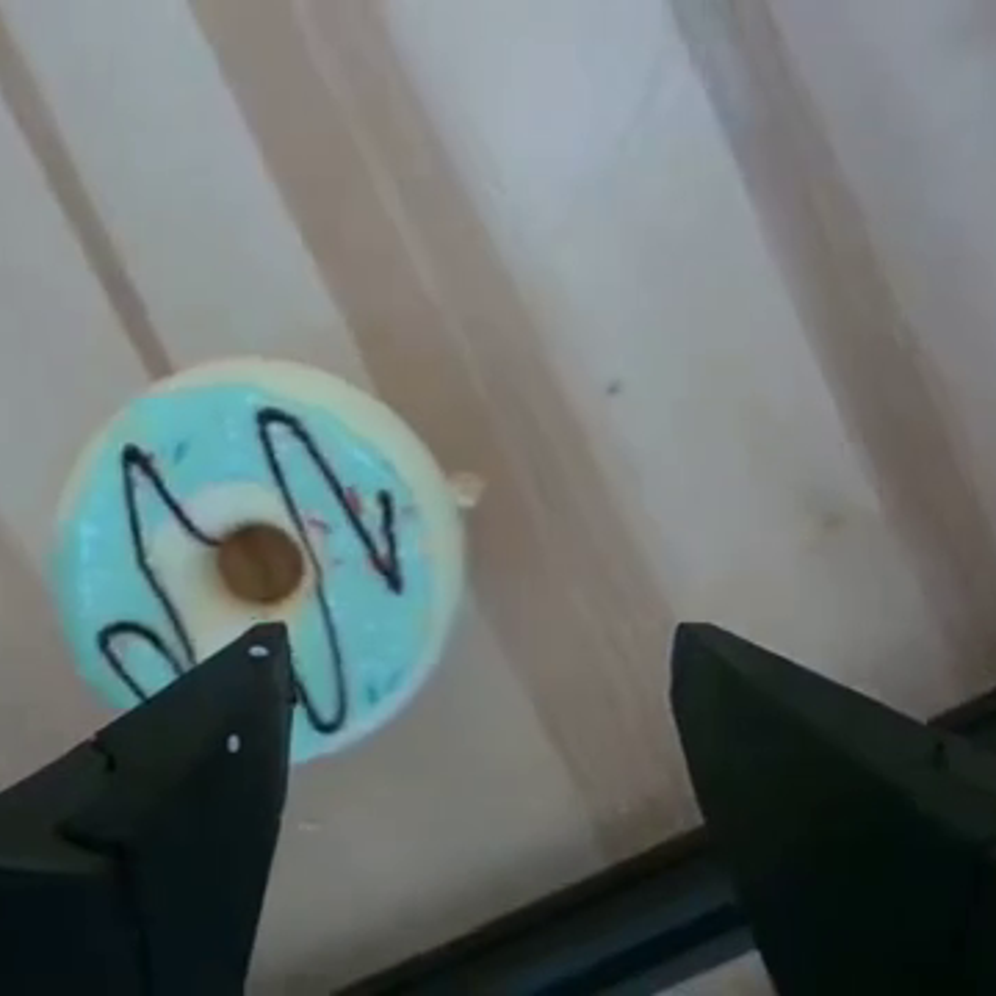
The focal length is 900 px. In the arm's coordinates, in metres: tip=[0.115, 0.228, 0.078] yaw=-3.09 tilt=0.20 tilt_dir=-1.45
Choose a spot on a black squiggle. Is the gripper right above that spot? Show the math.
Black squiggle: at (316, 568)
Going straight down, the gripper lands at: (458, 541)
Gap right in the image ≈ -0.027 m
Gap up in the image ≈ -0.004 m
Image right, in the arm's axes = (cos(yaw), sin(yaw)) = (cos(-3.09), sin(-3.09)) = (-0.999, -0.052)
Image up, in the arm's axes = (-sin(yaw), cos(yaw)) = (0.052, -0.999)
Move = gap right × image right + gap up × image up = -0.027 × (-0.999, -0.052) + (-0.004) × (0.052, -0.999) = (0.027, 0.005) m
Goal = tip + move = (0.115, 0.228) + (0.027, 0.005) = (0.142, 0.233) m
Length of the move = √(0.027² + 0.005²) = 0.027 m
Lined up (within 0.02 m)? 0.027 ≥ 0.02, so no
